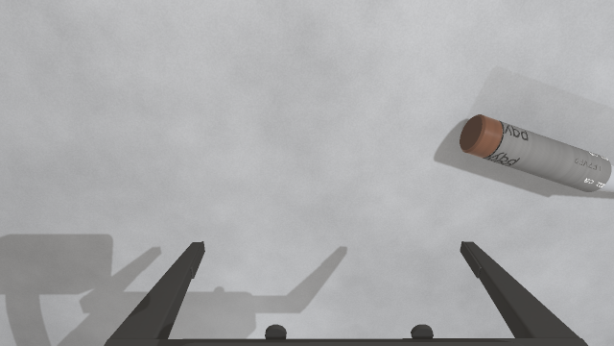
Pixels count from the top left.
the spot at pixel 516,250-the spot at pixel 7,24 closer to camera: The spot at pixel 7,24
the spot at pixel 516,250 distance from the marker seen at 536,155: 7.1 centimeters
depth of the spot at pixel 35,25: 15.7 centimeters
closest between the spot at pixel 372,37 and the spot at pixel 226,273: The spot at pixel 372,37
less depth (the marker seen at 536,155 vs the spot at pixel 85,160): The marker seen at 536,155
the spot at pixel 2,137 camera depth: 18.0 centimeters
